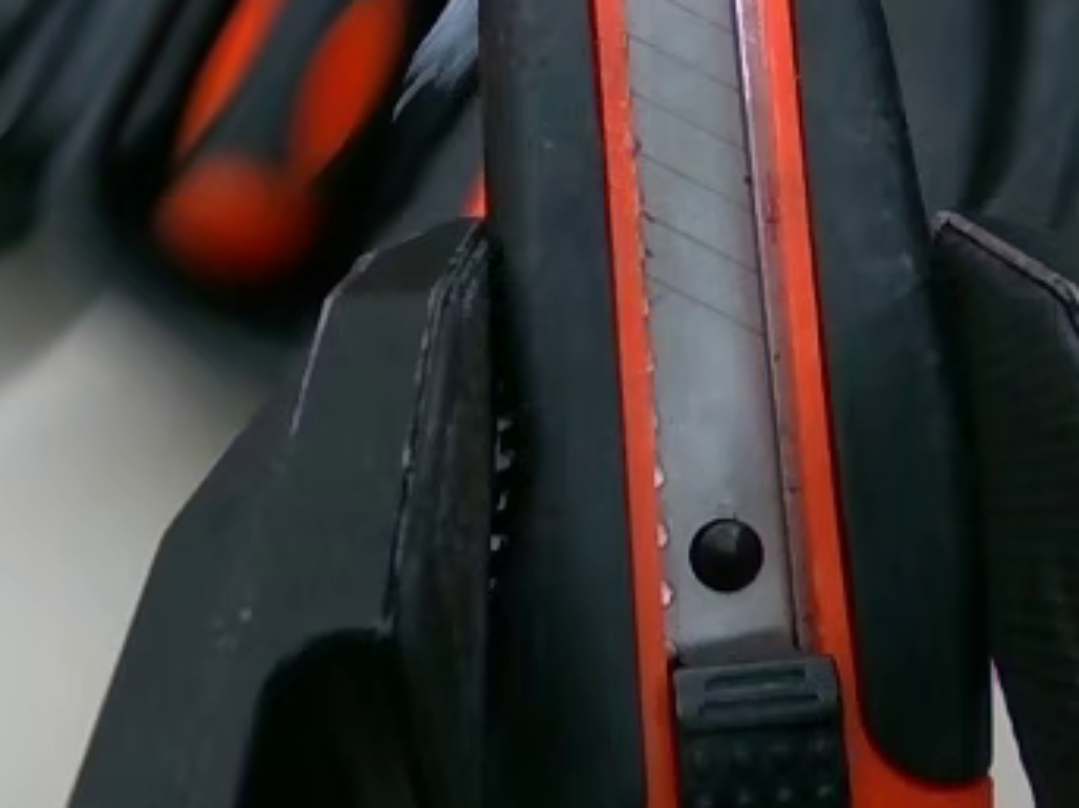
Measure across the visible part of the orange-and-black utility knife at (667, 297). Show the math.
Real size: about 3.0 cm
Edge pixels: (494, 295), (931, 301)
Size in the image = sqrt((931 - 494)^2 + (301 - 295)^2) = 437 px
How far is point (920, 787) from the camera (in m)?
0.07
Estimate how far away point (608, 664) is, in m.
0.08
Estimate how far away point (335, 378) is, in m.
0.07
